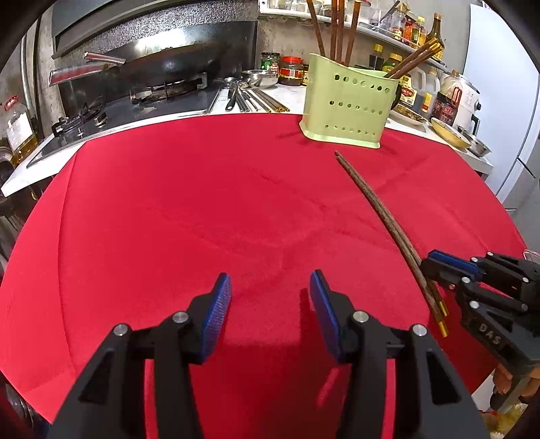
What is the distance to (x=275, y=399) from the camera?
0.307 feet

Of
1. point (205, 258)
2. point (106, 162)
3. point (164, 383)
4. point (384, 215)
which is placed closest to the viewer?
point (164, 383)

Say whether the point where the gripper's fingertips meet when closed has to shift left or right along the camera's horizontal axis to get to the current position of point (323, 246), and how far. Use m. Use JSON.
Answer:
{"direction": "right", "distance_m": 0.045}

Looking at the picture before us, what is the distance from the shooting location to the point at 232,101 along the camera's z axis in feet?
1.41

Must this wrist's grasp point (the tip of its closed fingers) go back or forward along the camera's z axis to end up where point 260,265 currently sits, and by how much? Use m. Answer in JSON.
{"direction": "forward", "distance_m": 0.025}

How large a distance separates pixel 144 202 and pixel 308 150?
22.1cm

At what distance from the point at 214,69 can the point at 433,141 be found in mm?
771

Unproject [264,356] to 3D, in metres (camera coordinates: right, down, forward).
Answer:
(-0.003, 0.080, 0.112)

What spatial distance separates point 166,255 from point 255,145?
194 millimetres

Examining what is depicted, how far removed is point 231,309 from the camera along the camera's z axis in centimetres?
13.2

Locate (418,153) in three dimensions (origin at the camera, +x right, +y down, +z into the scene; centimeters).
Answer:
(30.7, -15.3, 33.0)

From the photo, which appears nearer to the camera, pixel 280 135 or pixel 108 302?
pixel 108 302

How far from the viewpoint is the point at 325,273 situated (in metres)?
0.15

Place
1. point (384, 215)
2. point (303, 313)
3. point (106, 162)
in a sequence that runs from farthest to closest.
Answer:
point (106, 162) → point (384, 215) → point (303, 313)

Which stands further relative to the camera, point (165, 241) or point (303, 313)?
point (165, 241)

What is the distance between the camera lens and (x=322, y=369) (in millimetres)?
107

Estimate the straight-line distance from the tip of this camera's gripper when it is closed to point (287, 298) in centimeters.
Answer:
2.1

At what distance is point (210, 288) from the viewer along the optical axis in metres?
0.14

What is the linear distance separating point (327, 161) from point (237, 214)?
0.482 feet

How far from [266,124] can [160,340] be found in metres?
0.35

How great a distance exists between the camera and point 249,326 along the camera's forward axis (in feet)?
0.41

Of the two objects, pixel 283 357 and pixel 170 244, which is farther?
pixel 170 244

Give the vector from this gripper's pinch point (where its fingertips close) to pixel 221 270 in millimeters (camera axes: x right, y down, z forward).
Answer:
(-35, -3, 20)

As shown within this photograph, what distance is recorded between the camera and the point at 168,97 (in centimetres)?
43.5

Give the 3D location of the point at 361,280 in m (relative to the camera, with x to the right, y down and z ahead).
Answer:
(0.073, 0.042, 0.150)

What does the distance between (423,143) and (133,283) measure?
0.60m

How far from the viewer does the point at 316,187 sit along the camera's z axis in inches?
8.68
